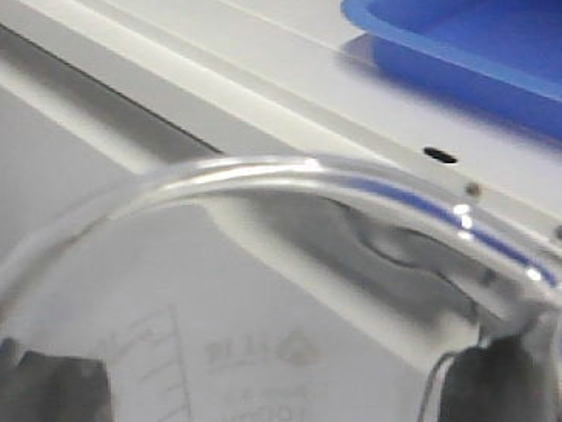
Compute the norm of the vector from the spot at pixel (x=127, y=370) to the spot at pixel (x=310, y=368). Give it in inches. Around 1.1 in.
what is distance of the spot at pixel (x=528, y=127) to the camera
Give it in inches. 14.6 in from the camera.
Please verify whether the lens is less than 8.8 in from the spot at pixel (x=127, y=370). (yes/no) yes
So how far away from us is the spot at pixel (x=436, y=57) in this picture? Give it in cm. About 37.1 cm.
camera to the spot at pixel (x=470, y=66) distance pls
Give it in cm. 36.5 cm.
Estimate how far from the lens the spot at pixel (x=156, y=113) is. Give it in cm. That's 42.5 cm.
